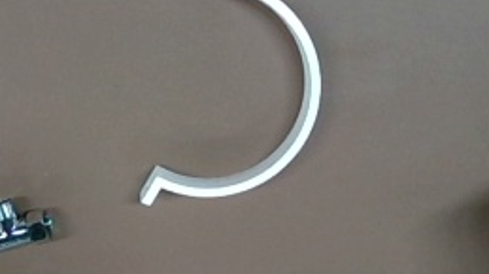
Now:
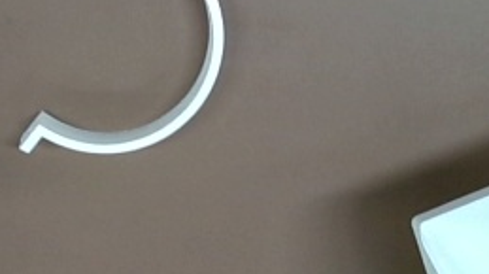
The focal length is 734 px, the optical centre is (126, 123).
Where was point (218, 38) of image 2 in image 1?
[314, 72]
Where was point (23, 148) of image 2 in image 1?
[144, 201]
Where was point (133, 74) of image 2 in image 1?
[238, 118]
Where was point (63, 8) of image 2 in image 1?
[164, 65]
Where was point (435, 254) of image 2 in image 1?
out of view
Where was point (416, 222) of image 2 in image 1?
out of view
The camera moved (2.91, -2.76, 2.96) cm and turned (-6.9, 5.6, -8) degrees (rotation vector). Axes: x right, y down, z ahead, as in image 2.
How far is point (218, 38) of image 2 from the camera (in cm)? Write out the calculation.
Match in image 1: (314, 72)
Lens distortion: small
With the camera's turn undone = (314, 72) rotated by (6.9, -5.6, 8) degrees = (253, 6)
Disparity in x = 253 − 218 = 35 px
Pixels from centre = 253 − 126 = 127 px
Depth = (focal length × move right − pixels from centre × move ahead) / disparity = (734 × 2.91 − 127 × 2.96) / 35 = (2135.94 − 375.92) / 35 = 1760.02 / 35 = 50.3 cm
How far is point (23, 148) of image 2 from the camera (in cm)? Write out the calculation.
Match in image 1: (144, 201)
Lens distortion: small
With the camera's turn undone = (144, 201) rotated by (6.9, -5.6, 8) degrees = (68, 109)
Disparity in x = 68 − 23 = 45 px
Pixels from centre = 68 − 126 = -58 px
Depth = (focal length × move right − pixels from centre × move ahead) / disparity = (734 × 2.91 − (-58) × 2.96) / 45 = (2135.94 − (-171.68)) / 45 = 2307.62 / 45 = 51.3 cm
